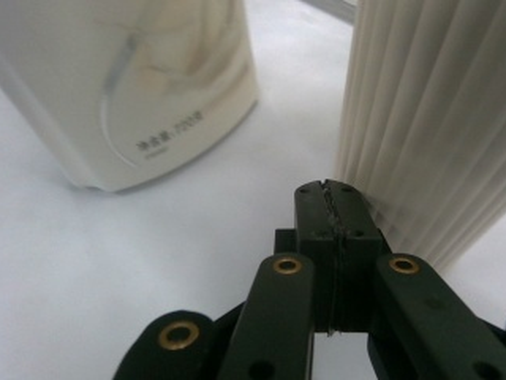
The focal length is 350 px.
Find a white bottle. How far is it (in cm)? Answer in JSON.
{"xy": [122, 73], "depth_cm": 11.1}
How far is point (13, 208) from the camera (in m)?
0.149
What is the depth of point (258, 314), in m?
0.058
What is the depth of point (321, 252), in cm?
7.8
